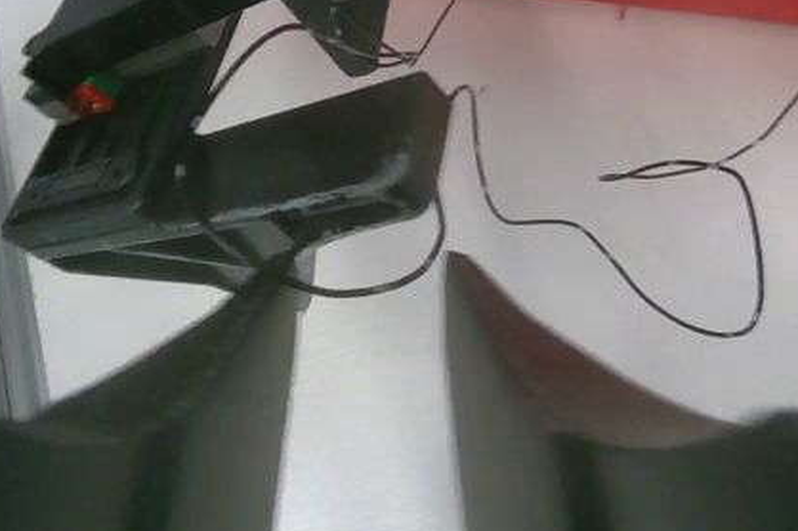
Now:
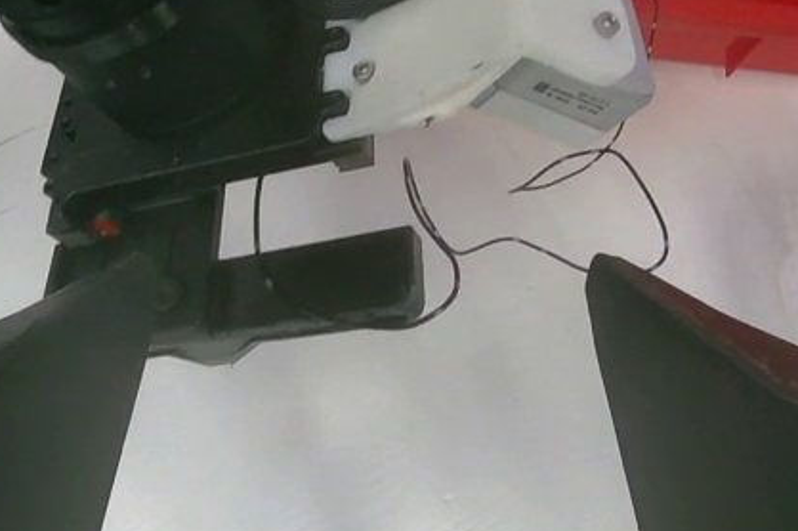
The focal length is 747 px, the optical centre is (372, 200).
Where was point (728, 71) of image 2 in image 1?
out of view
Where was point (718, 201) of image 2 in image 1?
out of view
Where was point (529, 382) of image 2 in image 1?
hidden
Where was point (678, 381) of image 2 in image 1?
on the gripper
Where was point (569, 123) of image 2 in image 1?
moved
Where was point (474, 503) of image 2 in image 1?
out of view
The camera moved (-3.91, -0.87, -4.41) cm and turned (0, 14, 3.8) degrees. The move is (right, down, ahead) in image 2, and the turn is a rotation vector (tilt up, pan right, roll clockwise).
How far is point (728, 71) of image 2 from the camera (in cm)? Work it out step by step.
Same point in image 1: out of view, so can't triangulate
Depth by eye ≈ 43.9 cm
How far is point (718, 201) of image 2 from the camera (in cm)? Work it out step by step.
Same point in image 1: out of view, so can't triangulate
Depth by eye ≈ 42.5 cm
